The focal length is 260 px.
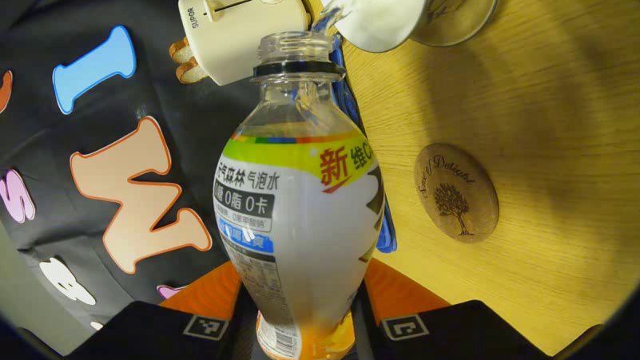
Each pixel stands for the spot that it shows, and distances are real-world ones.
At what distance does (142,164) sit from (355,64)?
1.950ft

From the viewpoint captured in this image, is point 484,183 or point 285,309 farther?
point 484,183

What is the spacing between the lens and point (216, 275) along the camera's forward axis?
107 mm

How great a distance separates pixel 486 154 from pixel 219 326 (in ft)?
0.56

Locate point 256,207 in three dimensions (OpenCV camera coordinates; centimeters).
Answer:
(-1.8, 0.9, 7.1)

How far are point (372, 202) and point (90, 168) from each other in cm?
78.4

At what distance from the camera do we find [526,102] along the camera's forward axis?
0.09 m

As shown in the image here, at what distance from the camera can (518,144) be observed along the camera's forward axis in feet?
0.35

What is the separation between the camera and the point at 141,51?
1.557ft

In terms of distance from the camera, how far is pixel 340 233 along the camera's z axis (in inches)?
2.95

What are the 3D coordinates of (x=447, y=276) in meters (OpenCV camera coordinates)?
(0.150, 0.135, 0.260)

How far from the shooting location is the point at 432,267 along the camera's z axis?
0.29 meters

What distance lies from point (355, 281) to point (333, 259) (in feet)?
0.07

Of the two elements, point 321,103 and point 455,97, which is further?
point 455,97

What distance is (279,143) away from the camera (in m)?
0.07

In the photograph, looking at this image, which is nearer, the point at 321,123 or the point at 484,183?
the point at 321,123

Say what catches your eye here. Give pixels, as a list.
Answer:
- tipped water bottle (300, 216)

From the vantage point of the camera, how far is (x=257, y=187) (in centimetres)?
7.1
